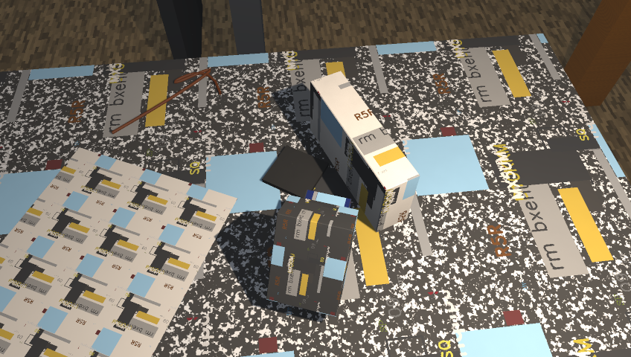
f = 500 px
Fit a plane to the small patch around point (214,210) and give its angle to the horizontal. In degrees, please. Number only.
0
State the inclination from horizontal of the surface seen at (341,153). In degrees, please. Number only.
90
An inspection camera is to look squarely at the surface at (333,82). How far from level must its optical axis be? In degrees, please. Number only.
90
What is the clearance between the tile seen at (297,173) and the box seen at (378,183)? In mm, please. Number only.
5
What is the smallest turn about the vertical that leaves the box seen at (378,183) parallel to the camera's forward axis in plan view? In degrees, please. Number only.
27
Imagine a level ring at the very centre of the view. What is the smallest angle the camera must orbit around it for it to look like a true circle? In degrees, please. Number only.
35
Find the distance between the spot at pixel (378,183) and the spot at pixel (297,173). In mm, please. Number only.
125
